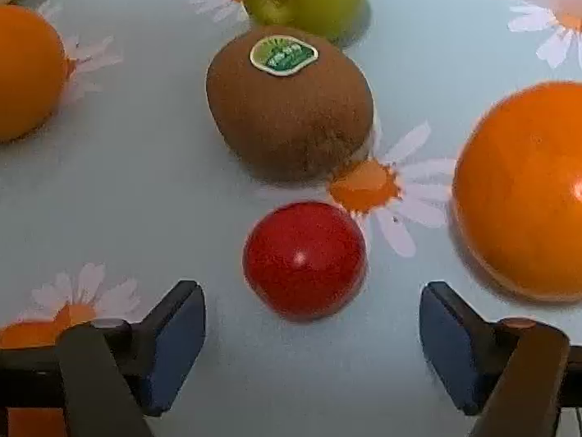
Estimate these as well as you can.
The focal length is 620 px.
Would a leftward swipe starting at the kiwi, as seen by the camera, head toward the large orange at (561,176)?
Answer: no
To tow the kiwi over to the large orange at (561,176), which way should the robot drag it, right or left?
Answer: right
